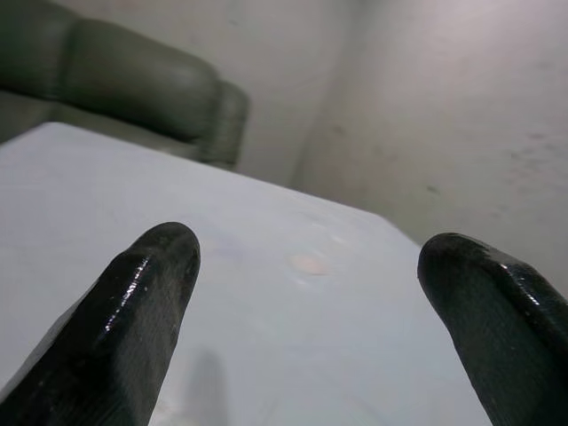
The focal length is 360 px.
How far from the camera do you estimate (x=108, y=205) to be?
43.0cm

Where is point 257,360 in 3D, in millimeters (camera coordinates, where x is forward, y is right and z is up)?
(272, -23, -111)

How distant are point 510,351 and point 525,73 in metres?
0.99

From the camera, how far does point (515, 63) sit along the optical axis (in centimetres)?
86.4

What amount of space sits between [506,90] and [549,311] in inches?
38.81

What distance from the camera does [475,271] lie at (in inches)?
3.06

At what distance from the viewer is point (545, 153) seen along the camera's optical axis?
78.7 centimetres

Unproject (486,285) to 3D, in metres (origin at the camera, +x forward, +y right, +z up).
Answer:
(0.074, 0.041, -0.015)

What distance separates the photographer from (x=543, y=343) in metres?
0.06

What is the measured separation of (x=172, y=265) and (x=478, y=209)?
0.92 m

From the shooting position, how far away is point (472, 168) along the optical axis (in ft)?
2.94

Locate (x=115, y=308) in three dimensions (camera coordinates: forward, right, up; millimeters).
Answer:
(61, -29, -16)

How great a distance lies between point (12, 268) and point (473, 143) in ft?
3.12

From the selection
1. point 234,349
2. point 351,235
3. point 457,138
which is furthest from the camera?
point 457,138

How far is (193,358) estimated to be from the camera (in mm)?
250

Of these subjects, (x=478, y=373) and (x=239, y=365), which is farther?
(x=239, y=365)

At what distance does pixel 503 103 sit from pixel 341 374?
842 millimetres

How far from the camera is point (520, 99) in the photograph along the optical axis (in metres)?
0.84

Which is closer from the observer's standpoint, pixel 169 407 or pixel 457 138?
pixel 169 407

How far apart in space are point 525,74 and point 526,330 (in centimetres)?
98.9

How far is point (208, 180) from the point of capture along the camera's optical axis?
2.335ft

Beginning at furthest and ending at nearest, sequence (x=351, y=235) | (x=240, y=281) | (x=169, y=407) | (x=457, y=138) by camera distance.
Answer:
(x=457, y=138), (x=351, y=235), (x=240, y=281), (x=169, y=407)
